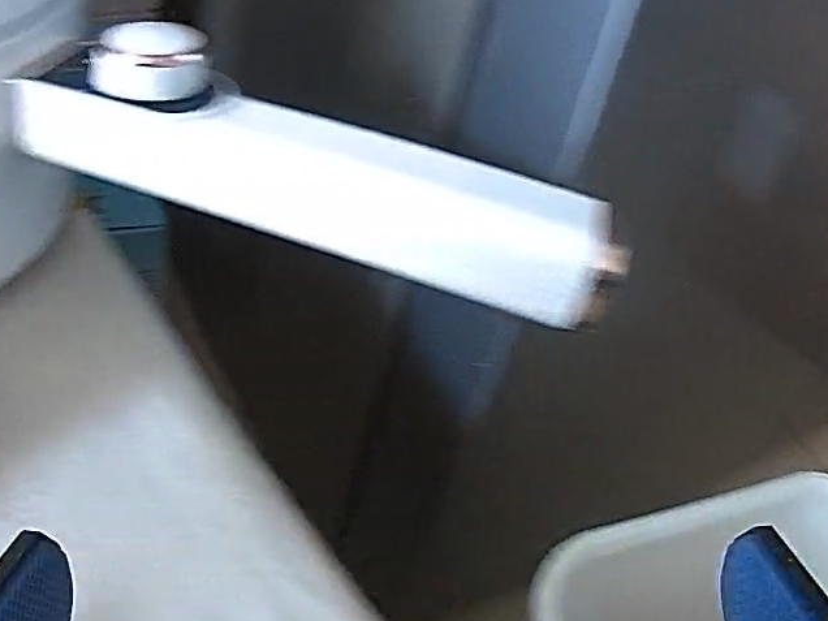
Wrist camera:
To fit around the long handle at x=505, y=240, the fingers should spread 0.04 metres.
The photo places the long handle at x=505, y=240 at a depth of 0.24 metres.
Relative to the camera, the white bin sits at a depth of 0.37 metres.
